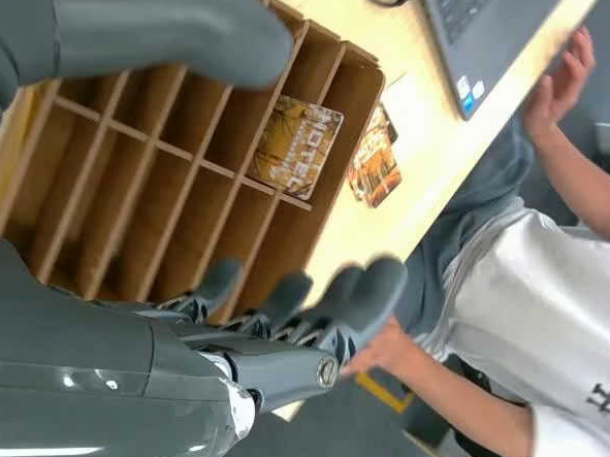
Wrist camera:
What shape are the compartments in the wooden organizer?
The compartments are rectangular.
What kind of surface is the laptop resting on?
It is resting on a light wood-coloured tabletop.
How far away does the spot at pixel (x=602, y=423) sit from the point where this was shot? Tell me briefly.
About 78.1 centimeters.
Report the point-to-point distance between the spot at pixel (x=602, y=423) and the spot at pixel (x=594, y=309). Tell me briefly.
Around 18.9 centimeters.
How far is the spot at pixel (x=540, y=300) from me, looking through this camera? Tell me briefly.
86.0 centimeters or so.
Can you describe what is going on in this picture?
A grey robotic hand reaches over a divided wooden box holding a printed card, while a person sits nearby at a table.
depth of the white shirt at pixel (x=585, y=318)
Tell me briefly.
Maybe 81.2 centimeters.
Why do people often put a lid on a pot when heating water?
A lid keeps heat in, so the water boils sooner.
